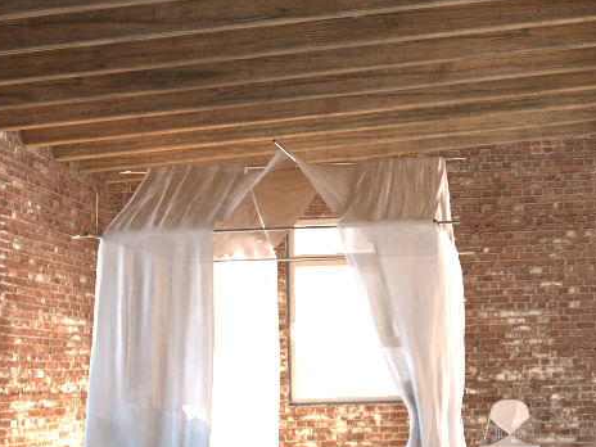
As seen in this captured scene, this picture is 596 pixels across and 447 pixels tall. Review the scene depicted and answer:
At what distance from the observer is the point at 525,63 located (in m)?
8.34

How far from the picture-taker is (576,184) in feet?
34.5

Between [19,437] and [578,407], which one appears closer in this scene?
[19,437]

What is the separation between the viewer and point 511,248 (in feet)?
34.6

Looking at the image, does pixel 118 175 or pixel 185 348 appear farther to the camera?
pixel 118 175

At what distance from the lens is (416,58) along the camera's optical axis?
791 cm

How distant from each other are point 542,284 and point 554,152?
125cm

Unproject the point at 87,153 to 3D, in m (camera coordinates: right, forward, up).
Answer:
(-1.79, 10.21, 0.58)

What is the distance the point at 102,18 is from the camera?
281 inches

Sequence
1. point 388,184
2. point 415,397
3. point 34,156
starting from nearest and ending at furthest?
point 415,397, point 388,184, point 34,156

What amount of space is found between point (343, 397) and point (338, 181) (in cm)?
349

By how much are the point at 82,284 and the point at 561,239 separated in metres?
4.45

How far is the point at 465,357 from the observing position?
10.5 meters

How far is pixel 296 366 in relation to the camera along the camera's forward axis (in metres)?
10.9

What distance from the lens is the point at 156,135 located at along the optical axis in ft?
33.2

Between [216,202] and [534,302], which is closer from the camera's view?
[216,202]

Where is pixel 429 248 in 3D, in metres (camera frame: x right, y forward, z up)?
(0.83, 7.18, -0.16)

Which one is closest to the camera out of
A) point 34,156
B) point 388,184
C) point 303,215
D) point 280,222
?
point 388,184

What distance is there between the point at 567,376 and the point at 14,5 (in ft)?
19.8

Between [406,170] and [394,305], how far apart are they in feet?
3.93

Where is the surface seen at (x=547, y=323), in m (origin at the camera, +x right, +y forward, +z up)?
(2.33, 10.40, -0.92)

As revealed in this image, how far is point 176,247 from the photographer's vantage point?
7.51 meters

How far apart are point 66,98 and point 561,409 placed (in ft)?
17.0
